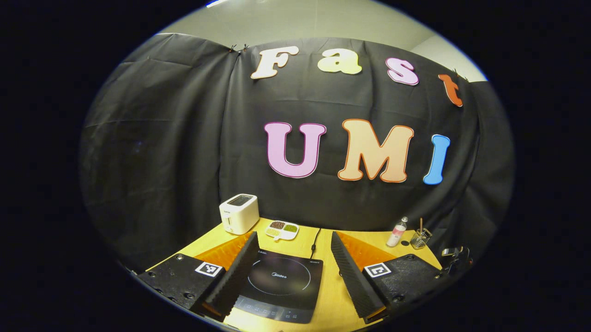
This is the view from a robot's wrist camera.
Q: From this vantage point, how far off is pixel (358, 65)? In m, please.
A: roughly 0.587 metres
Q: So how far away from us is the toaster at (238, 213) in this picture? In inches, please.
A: roughly 22.9 inches
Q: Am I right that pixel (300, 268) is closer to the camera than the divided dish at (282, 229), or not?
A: yes
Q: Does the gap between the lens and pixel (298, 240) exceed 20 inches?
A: yes
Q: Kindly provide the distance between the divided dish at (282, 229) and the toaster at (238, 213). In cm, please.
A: roughly 25.1 centimetres
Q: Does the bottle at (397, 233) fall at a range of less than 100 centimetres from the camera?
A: yes
